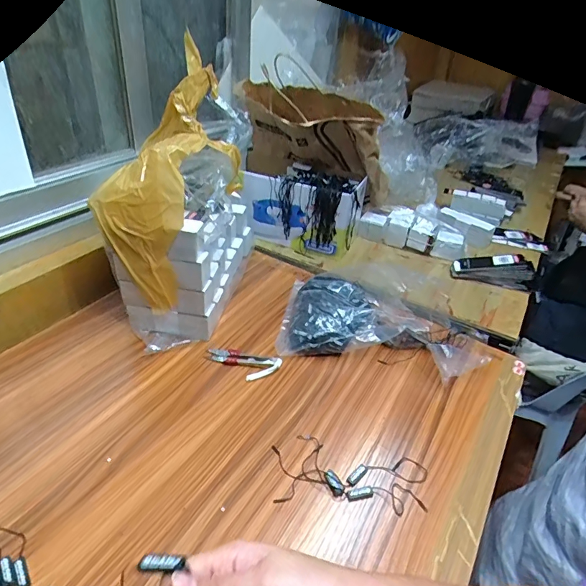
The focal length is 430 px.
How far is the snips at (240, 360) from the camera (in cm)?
58.9
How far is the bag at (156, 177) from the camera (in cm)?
58.0
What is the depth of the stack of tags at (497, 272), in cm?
78.4
